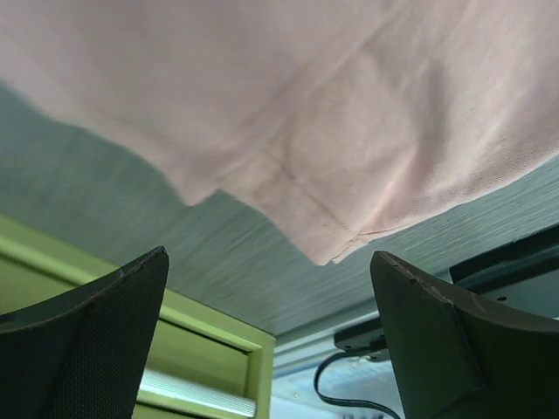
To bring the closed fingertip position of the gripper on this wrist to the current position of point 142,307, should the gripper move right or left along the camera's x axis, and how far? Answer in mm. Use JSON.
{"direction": "left", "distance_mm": 44}

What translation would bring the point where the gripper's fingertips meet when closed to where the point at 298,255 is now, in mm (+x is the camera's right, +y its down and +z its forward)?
(15, 11, 84)

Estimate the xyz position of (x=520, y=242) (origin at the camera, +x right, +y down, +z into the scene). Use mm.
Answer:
(148, 19, 209)

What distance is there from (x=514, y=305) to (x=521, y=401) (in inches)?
9.03

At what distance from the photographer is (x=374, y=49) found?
0.128 metres

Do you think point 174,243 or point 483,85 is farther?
point 174,243

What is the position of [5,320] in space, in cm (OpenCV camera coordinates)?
(-5.9, 2.3, 7.3)

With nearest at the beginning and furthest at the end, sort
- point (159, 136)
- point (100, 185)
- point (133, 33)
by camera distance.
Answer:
point (133, 33), point (159, 136), point (100, 185)

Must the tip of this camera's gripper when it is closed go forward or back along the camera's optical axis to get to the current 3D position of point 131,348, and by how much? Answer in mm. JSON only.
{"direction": "back", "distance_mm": 41}

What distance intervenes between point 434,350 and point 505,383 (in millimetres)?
27

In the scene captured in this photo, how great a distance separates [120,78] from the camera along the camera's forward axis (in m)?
0.143

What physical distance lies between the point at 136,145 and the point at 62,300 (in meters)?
0.101

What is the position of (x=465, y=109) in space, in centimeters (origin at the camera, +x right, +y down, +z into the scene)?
(7.7, -4.3, 14.2)

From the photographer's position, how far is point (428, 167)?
0.167 metres

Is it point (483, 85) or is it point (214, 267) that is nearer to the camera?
point (483, 85)

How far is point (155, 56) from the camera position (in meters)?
0.135

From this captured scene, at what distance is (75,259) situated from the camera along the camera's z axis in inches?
9.33

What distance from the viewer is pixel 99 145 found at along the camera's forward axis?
171 mm

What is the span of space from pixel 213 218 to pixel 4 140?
11.3 centimetres

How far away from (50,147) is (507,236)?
0.857 feet

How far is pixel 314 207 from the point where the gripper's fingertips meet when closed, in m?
0.052

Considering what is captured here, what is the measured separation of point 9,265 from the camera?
0.223 m

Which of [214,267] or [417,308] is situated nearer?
[417,308]

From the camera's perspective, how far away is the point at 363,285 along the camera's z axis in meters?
0.257

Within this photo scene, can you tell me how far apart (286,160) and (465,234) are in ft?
0.397

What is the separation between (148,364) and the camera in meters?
0.255

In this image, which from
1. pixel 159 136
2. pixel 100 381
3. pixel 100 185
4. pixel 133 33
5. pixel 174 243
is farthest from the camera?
pixel 174 243
